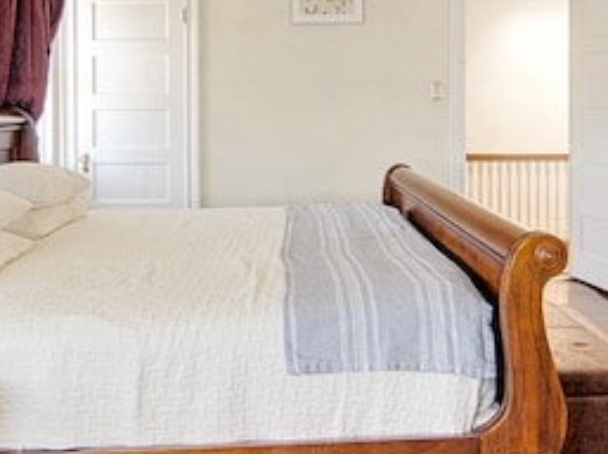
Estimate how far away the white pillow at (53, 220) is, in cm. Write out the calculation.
Opposite edges: (12, 233), (88, 196)
Actual span ≈ 34.1 cm
Span in pixels = √((88 − 12)² + (233 − 196)²) = 85 px
Focal length ≈ 670 px
Distance from the camera = focal length × actual span ÷ span in pixels = 670 × 34.1 ÷ 85 = 268.8 cm
